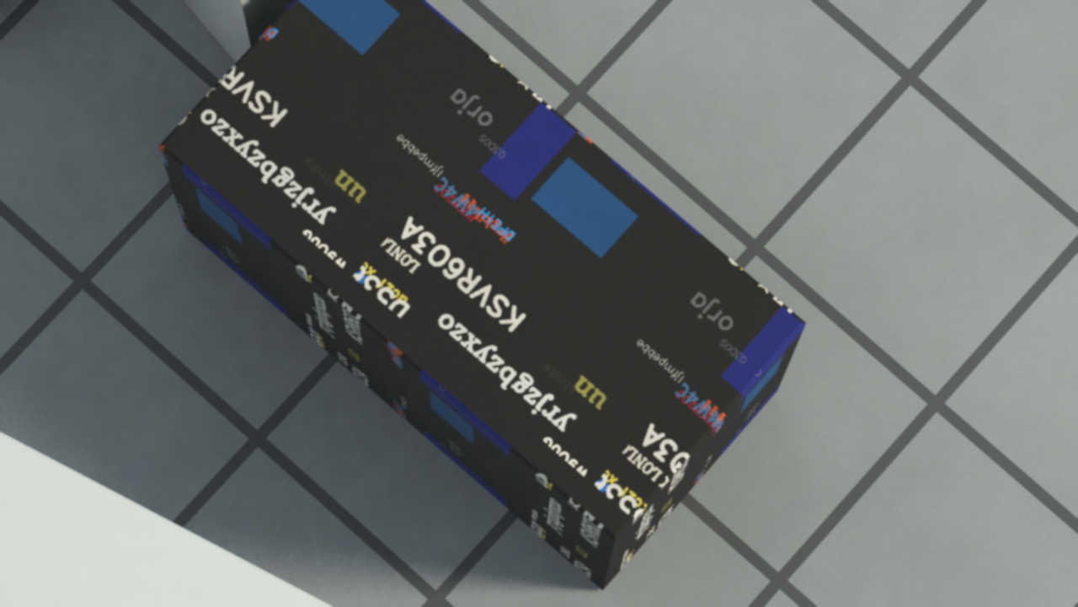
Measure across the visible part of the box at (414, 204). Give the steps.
Real size ≈ 14.0 cm
Endpoints: (242, 55), (713, 464)
Size in the image = √((713 − 242)² + (464 − 55)²) = 624 px
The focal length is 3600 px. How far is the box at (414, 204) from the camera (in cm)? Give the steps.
Depth = focal length × real size / size in the image = 3600 × 14.0 / 624 = 80.8 cm
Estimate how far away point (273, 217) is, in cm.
76.1
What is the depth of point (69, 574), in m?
0.566
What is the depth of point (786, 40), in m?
0.850
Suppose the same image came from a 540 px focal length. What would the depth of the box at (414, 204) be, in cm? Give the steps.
Depth = focal length × real size / size in the image = 540 × 14.0 / 624 = 12.1 cm
